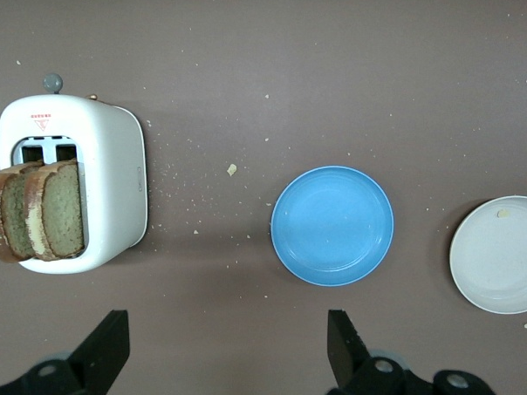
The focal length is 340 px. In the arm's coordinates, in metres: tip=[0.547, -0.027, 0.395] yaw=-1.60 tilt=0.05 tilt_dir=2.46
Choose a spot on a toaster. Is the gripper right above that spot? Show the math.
Toaster: at (51, 128)
Going straight down, the gripper lands at: (251, 196)
Gap right in the image: about -0.232 m
Gap up in the image: about 0.108 m
Image right, in the arm's axes = (cos(yaw), sin(yaw)) = (cos(-1.60), sin(-1.60)) = (-0.029, -1.000)
Image up, in the arm's axes = (-sin(yaw), cos(yaw)) = (1.000, -0.029)
Move = gap right * image right + gap up * image up = -0.232 * (-0.029, -1.000) + 0.108 * (1.000, -0.029) = (0.115, 0.229) m
New position = tip + move = (0.547, -0.027) + (0.115, 0.229) = (0.662, 0.202) m
Length of the move = sqrt(0.115^2 + 0.229^2) = 0.256 m
Lined up (within 0.02 m)? 0.256 >= 0.02, so no
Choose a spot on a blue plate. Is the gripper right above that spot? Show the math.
Blue plate: at (331, 221)
Going straight down, the gripper lands at: (251, 196)
Gap right in the image: about 0.132 m
Gap up in the image: about -0.044 m
Image right, in the arm's axes = (cos(yaw), sin(yaw)) = (cos(-1.60), sin(-1.60)) = (-0.029, -1.000)
Image up, in the arm's axes = (-sin(yaw), cos(yaw)) = (1.000, -0.029)
Move = gap right * image right + gap up * image up = 0.132 * (-0.029, -1.000) + (-0.044) * (1.000, -0.029) = (-0.048, -0.131) m
New position = tip + move = (0.547, -0.027) + (-0.048, -0.131) = (0.499, -0.158) m
Length of the move = sqrt((-0.048)^2 + (-0.131)^2) = 0.140 m
Lined up (within 0.02 m)? 0.140 >= 0.02, so no
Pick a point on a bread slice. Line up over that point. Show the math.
Bread slice: at (4, 186)
Going straight down, the gripper lands at: (251, 196)
Gap right in the image: about -0.247 m
Gap up in the image: about 0.047 m
Image right, in the arm's axes = (cos(yaw), sin(yaw)) = (cos(-1.60), sin(-1.60)) = (-0.029, -1.000)
Image up, in the arm's axes = (-sin(yaw), cos(yaw)) = (1.000, -0.029)
Move = gap right * image right + gap up * image up = -0.247 * (-0.029, -1.000) + 0.047 * (1.000, -0.029) = (0.054, 0.246) m
New position = tip + move = (0.547, -0.027) + (0.054, 0.246) = (0.601, 0.219) m
Length of the move = sqrt(0.054^2 + 0.246^2) = 0.252 m
Already lined up (within 0.02 m)? 0.252 >= 0.02, so no
